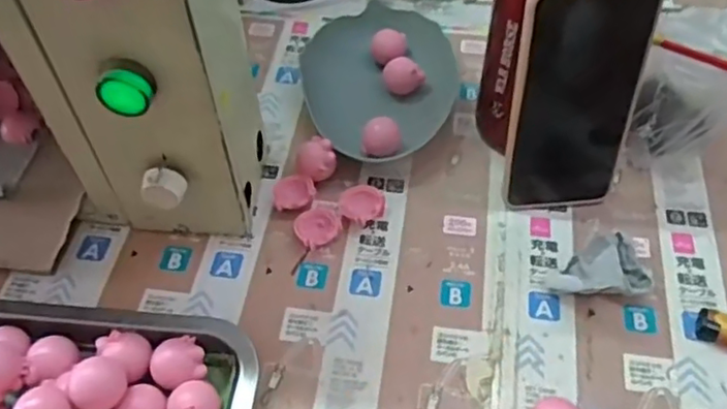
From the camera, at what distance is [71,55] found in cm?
34.1

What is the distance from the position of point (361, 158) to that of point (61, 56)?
222 mm

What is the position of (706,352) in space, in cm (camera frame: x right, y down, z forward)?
(21.0, 9.1, 40.3)

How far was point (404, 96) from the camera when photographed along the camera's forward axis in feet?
1.757

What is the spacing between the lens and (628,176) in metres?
0.484

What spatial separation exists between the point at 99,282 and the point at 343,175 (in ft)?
0.606

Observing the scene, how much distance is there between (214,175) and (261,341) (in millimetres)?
109

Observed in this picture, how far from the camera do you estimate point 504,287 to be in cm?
43.4

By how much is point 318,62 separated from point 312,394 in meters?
0.261

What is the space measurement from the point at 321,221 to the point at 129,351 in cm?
14.9

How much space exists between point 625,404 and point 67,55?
1.205 feet

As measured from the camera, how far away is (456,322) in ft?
1.380

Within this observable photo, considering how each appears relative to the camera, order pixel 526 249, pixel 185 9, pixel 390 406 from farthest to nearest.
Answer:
pixel 526 249
pixel 390 406
pixel 185 9

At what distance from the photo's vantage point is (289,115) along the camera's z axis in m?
0.530

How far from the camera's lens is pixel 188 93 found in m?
0.355

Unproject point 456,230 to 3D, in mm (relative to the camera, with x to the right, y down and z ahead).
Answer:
(66, 19, 462)

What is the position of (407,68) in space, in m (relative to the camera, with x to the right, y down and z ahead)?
(0.035, -0.108, 0.524)

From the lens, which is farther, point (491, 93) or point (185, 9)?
point (491, 93)

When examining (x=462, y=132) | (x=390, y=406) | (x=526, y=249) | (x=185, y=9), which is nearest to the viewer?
(x=185, y=9)

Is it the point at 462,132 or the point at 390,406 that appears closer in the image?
the point at 390,406

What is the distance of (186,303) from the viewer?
429mm

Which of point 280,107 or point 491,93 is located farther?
point 280,107

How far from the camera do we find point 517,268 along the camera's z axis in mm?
443
